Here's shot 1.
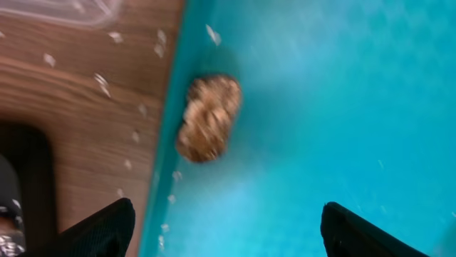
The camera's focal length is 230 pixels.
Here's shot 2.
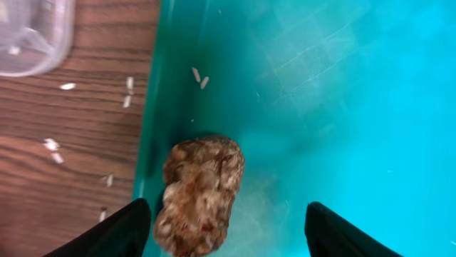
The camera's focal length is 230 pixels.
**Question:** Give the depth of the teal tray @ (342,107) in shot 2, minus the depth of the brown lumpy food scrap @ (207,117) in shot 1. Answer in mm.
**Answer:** -41mm

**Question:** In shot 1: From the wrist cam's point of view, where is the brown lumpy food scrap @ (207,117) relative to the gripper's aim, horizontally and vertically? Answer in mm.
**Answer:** 14mm left and 10mm up

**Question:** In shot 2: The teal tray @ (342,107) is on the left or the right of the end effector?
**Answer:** right

